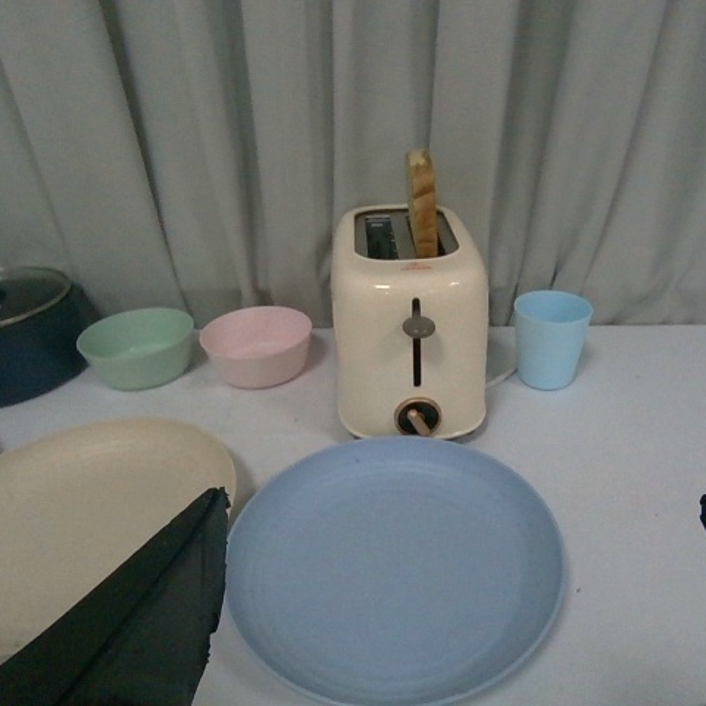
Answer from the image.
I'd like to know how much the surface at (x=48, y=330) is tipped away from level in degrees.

Around 89 deg

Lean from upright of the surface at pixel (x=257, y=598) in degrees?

Around 73 deg

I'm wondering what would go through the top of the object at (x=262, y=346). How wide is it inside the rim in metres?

Around 0.105 m

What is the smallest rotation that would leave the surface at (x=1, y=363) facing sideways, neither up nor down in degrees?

Around 5 deg

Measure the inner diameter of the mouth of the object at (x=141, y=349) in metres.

Around 0.109 m

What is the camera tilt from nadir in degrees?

Around 60 deg

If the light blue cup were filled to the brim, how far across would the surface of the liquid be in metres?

Around 0.070 m

